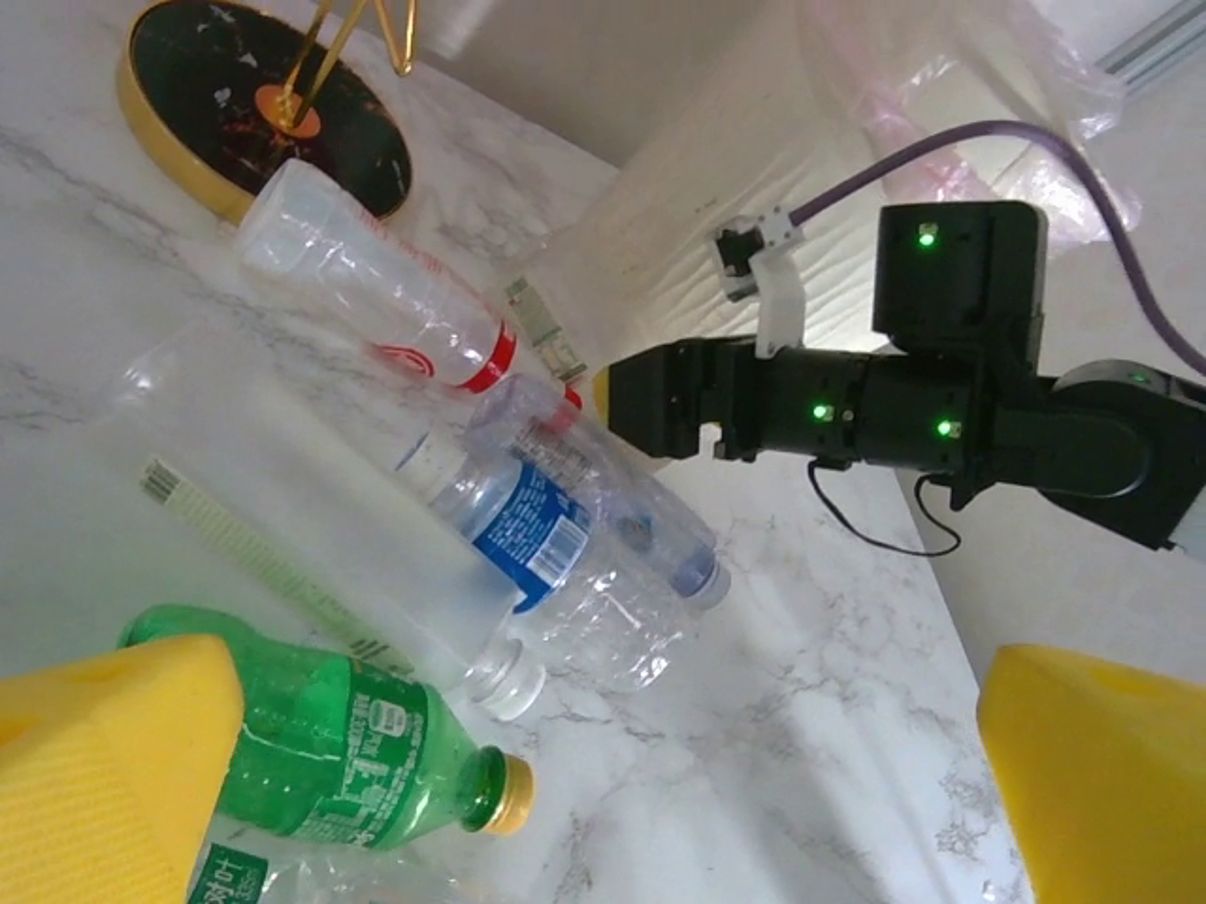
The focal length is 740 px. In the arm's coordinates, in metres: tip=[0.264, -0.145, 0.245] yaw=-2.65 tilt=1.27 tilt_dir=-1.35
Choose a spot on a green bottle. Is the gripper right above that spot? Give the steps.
Green bottle: pixel (342, 744)
Spot straight below the gripper: (132, 863)
Error right in the image: about 0.037 m
Error up in the image: about 0.033 m
Image right, in the arm's axes = (cos(yaw), sin(yaw)) = (cos(-2.65), sin(-2.65)) = (-0.882, -0.472)
Image up, in the arm's axes = (-sin(yaw), cos(yaw)) = (0.472, -0.882)
Move = error right * image right + error up * image up = 0.037 * (-0.882, -0.472) + 0.033 * (0.472, -0.882) = (-0.017, -0.047) m
Target = tip + move = (0.264, -0.145) + (-0.017, -0.047) = (0.247, -0.192) m
Length of the move = sqrt((-0.017)^2 + (-0.047)^2) = 0.050 m
Lined up (within 0.02 m)? 0.050 >= 0.02, so no
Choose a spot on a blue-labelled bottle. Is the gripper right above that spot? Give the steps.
Blue-labelled bottle: pixel (568, 547)
Spot straight below the gripper: (132, 863)
Error right in the image: about 0.123 m
Error up in the image: about 0.138 m
Image right, in the arm's axes = (cos(yaw), sin(yaw)) = (cos(-2.65), sin(-2.65)) = (-0.882, -0.472)
Image up, in the arm's axes = (-sin(yaw), cos(yaw)) = (0.472, -0.882)
Move = error right * image right + error up * image up = 0.123 * (-0.882, -0.472) + 0.138 * (0.472, -0.882) = (-0.043, -0.180) m
Target = tip + move = (0.264, -0.145) + (-0.043, -0.180) = (0.221, -0.325) m
Length of the move = sqrt((-0.043)^2 + (-0.180)^2) = 0.185 m
Lined up (within 0.02 m)? 0.185 >= 0.02, so no
